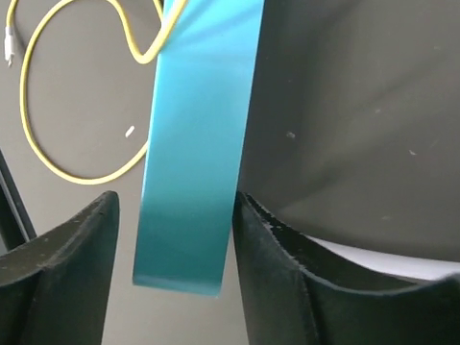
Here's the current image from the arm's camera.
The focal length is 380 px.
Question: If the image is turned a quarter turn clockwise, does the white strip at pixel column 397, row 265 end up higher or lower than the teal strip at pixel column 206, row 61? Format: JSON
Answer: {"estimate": "lower"}

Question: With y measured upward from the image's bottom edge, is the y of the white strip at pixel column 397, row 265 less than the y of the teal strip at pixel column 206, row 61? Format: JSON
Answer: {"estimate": "yes"}

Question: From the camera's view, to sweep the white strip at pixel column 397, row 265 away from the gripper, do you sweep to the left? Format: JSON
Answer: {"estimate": "no"}

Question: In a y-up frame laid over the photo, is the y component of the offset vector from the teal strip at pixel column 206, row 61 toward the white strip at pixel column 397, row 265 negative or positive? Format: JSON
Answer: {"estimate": "negative"}

